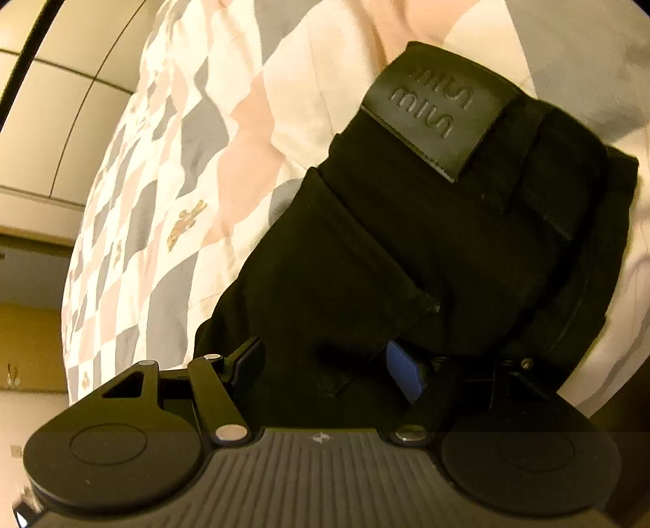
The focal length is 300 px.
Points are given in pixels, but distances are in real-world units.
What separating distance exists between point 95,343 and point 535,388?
884 mm

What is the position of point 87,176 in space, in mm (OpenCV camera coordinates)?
(-1628, -678, 1569)

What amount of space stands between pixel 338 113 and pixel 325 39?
70 mm

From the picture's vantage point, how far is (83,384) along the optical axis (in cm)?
67.5

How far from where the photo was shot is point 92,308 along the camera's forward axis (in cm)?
66.5

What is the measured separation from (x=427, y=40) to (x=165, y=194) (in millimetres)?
424

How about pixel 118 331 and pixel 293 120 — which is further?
pixel 118 331

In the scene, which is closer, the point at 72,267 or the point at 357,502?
the point at 357,502

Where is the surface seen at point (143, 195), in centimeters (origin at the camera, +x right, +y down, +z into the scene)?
(-34.4, -15.3, 50.4)

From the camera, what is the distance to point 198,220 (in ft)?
1.111

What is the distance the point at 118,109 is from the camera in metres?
1.478

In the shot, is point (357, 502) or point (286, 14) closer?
point (357, 502)

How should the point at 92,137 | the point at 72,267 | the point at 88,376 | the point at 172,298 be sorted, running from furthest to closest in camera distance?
the point at 92,137
the point at 72,267
the point at 88,376
the point at 172,298

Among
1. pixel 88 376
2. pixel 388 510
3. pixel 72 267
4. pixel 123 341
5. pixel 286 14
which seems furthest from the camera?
pixel 72 267

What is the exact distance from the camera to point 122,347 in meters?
0.482

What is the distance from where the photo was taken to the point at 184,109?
0.400 meters

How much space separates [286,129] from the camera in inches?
9.87

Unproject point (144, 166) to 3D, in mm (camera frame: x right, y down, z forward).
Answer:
(-370, -226, 531)

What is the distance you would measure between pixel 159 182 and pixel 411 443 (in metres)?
0.538

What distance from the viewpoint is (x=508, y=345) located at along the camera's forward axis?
101 millimetres

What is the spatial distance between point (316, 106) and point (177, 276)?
10.08 inches

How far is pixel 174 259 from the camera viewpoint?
0.359 meters

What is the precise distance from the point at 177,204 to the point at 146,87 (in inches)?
25.36
